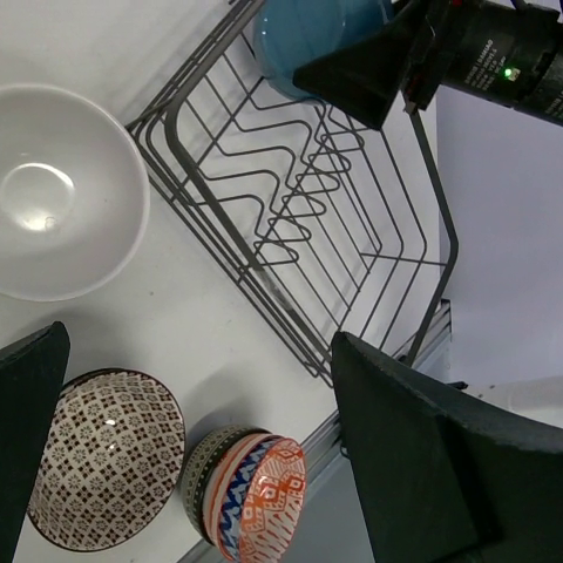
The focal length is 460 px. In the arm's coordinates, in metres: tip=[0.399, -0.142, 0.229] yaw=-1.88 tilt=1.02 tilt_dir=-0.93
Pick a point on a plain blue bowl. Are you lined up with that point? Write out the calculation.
Plain blue bowl: pixel (297, 32)
Where the gripper would land if lowered straight down: (33, 294)
Error right in the picture ≈ 0.205 m
Error up in the picture ≈ 0.192 m
Picture right, in the arm's axes = (cos(yaw), sin(yaw)) = (cos(-1.88), sin(-1.88)) = (-0.304, -0.953)
Picture up, in the arm's axes = (-sin(yaw), cos(yaw)) = (0.953, -0.304)
Move = error right × picture right + error up × picture up = 0.205 × (-0.304, -0.953) + 0.192 × (0.953, -0.304) = (0.121, -0.254) m
New position = tip + move = (0.399, -0.142) + (0.121, -0.254) = (0.520, -0.396) m
Length of the move = √(0.121² + (-0.254)²) = 0.281 m
Lined up (within 0.02 m)? 0.281 ≥ 0.02, so no
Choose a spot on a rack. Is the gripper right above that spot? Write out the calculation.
Rack: pixel (320, 211)
Where the gripper would land if lowered straight down: (33, 294)
Error right in the picture ≈ 0.372 m
Error up in the picture ≈ 0.062 m
Picture right, in the arm's axes = (cos(yaw), sin(yaw)) = (cos(-1.88), sin(-1.88)) = (-0.304, -0.953)
Picture up, in the arm's axes = (-sin(yaw), cos(yaw)) = (0.953, -0.304)
Move = error right × picture right + error up × picture up = 0.372 × (-0.304, -0.953) + 0.062 × (0.953, -0.304) = (-0.054, -0.373) m
New position = tip + move = (0.399, -0.142) + (-0.054, -0.373) = (0.345, -0.515) m
Length of the move = √((-0.054)² + (-0.373)²) = 0.377 m
Lined up (within 0.02 m)? 0.377 ≥ 0.02, so no
